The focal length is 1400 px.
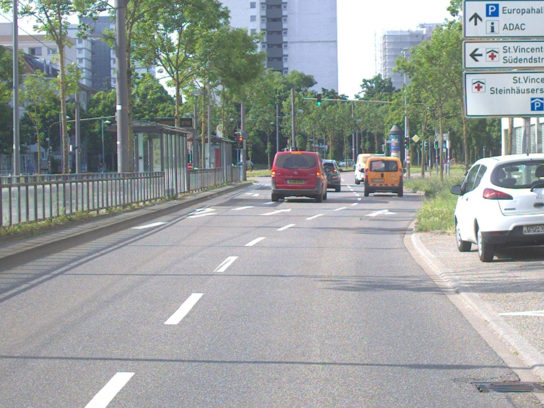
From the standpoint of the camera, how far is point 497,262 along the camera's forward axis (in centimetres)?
2010

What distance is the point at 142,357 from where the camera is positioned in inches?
431

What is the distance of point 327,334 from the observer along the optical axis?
12.6 m

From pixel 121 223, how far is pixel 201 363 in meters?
19.0

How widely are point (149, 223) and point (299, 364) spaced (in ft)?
69.4

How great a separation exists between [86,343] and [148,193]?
28.0m

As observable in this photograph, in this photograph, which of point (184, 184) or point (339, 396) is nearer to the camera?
point (339, 396)

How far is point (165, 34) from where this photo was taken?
197ft

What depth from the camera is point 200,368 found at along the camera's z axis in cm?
1058

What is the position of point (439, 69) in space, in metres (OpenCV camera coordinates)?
(6.87, -5.47, 57.12)

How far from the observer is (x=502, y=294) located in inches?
624

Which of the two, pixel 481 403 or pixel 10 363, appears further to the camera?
pixel 10 363

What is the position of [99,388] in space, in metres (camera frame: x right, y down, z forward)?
(-1.15, 1.22, 9.38)

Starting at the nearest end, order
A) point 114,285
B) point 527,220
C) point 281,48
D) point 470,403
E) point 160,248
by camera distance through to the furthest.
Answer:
point 470,403, point 114,285, point 527,220, point 160,248, point 281,48

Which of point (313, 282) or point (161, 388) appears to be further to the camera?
point (313, 282)

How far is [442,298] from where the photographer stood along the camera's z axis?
15.7 metres

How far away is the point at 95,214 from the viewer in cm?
3005

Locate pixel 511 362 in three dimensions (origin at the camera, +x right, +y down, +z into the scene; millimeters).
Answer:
(1882, 1232, 10991)

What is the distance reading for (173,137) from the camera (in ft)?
180

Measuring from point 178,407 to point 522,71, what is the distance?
22.4m

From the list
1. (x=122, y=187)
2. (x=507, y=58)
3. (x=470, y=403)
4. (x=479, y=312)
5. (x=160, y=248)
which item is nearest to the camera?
(x=470, y=403)

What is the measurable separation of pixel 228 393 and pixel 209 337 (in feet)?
9.35

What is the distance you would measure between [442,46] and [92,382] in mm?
48520
